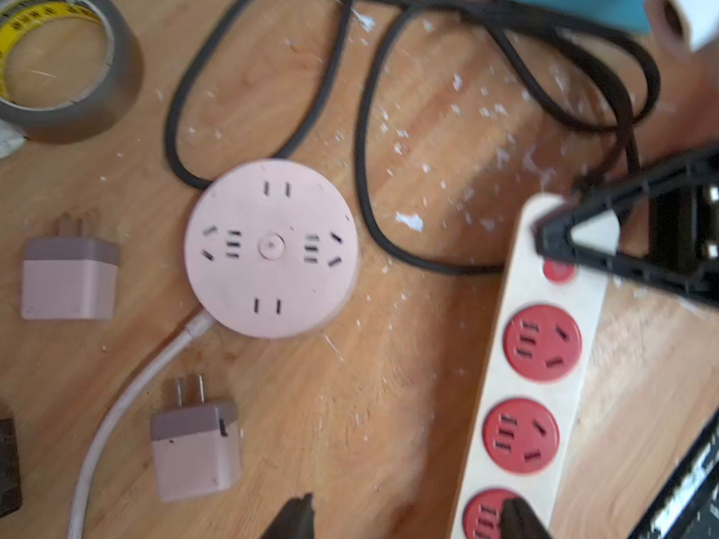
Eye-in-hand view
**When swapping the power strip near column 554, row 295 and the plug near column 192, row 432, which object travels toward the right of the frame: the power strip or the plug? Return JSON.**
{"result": "the plug"}

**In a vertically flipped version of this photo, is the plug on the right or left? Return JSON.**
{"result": "left"}

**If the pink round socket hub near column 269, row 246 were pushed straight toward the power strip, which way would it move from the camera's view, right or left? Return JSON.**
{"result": "right"}

